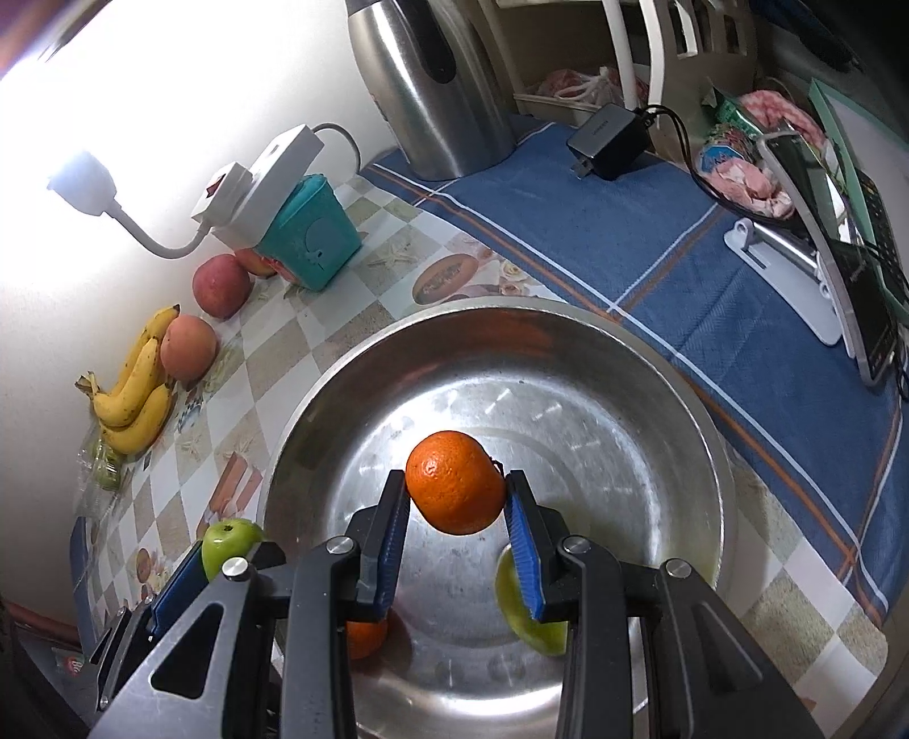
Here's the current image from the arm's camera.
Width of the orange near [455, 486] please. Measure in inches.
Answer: 1.1 inches.
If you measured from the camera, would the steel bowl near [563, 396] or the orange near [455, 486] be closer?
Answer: The orange.
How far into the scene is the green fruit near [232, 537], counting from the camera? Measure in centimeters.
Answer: 11.2 centimeters.
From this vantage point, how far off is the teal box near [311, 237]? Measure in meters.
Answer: 0.252 meters.
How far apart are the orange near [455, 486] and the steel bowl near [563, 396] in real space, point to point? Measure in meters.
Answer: 0.095 meters.
